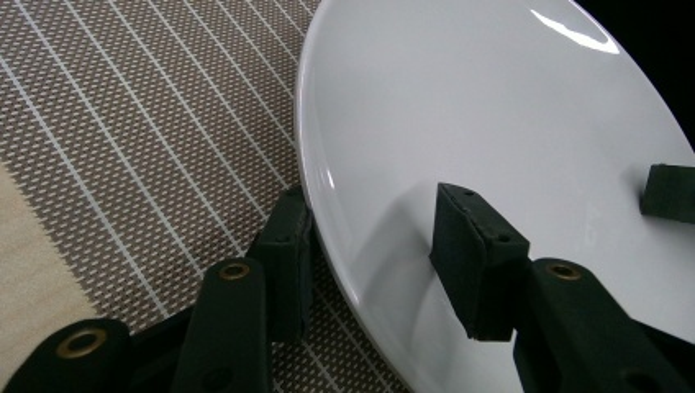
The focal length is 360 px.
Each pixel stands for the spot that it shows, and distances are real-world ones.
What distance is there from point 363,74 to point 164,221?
0.259 feet

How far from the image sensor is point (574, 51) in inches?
7.29

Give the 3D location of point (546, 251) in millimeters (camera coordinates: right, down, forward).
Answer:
(76, 21, 133)

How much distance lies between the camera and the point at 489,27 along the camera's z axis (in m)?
0.17

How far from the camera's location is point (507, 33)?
17.6 centimetres

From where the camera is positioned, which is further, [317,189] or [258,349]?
[317,189]

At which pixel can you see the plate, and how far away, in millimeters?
[494,107], 160 millimeters

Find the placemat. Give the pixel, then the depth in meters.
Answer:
(123, 123), 0.112 meters

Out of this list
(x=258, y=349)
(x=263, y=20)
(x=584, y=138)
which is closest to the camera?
(x=258, y=349)

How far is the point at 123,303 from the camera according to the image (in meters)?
0.09

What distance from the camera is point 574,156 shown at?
167 mm

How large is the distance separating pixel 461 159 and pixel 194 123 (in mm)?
97

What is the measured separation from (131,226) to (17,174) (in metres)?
0.03

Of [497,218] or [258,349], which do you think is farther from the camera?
[497,218]

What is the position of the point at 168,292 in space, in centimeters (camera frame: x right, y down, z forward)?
(-4.9, 2.7, 9.7)

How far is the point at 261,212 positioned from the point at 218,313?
60mm

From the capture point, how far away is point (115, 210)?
0.10m

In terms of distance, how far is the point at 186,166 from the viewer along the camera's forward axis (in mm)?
114

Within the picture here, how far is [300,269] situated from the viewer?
0.246 ft
